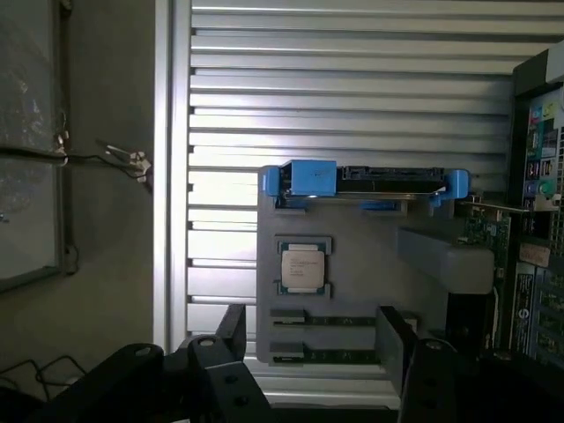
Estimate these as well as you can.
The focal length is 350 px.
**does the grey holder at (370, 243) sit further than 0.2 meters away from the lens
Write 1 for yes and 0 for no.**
1

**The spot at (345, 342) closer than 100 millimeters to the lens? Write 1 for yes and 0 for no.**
0

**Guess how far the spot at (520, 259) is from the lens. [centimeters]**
34 centimeters

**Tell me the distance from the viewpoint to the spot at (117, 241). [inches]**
48 inches

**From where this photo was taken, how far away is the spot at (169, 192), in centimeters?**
37 centimeters

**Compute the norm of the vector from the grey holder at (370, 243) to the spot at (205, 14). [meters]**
0.29 meters

